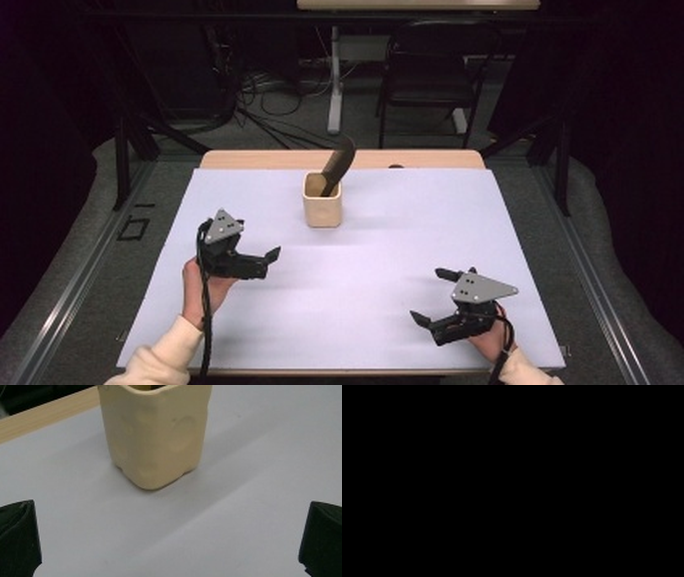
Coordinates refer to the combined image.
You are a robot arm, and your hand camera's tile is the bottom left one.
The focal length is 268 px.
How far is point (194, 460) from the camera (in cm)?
27.7
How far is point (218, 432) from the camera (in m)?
0.342
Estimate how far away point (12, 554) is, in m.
0.074
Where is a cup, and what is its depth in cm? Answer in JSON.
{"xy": [157, 425], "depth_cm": 21.2}
